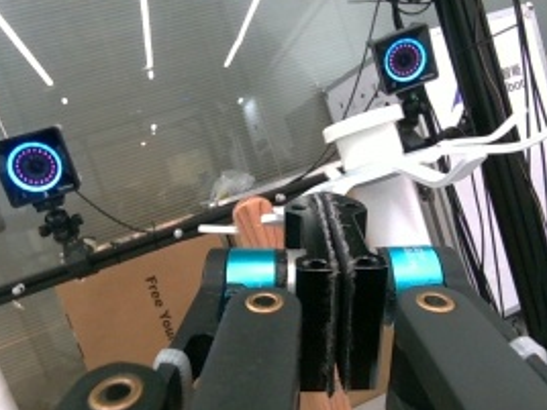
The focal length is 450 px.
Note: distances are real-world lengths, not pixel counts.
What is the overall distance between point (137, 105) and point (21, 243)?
965mm

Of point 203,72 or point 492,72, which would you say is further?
point 203,72

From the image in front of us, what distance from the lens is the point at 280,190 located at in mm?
1052

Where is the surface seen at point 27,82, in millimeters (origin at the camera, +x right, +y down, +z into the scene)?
(-1298, -647, 2354)

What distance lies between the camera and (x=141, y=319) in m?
1.666

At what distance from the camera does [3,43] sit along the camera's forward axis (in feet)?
7.620

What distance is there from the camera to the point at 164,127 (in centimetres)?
252.4

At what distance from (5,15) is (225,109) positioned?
4.036ft

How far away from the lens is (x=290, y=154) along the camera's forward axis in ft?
8.879

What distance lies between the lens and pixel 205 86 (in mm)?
2587

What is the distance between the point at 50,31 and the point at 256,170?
4.373 ft

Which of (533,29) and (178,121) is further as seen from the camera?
(178,121)

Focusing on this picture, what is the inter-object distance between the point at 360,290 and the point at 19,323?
2.529 metres

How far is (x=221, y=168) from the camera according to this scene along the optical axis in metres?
2.602

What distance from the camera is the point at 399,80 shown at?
3.449 feet

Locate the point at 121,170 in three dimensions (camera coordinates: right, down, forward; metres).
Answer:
(-0.842, -0.192, 2.468)

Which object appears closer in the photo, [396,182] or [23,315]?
[396,182]

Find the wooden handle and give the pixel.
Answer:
(256,221)
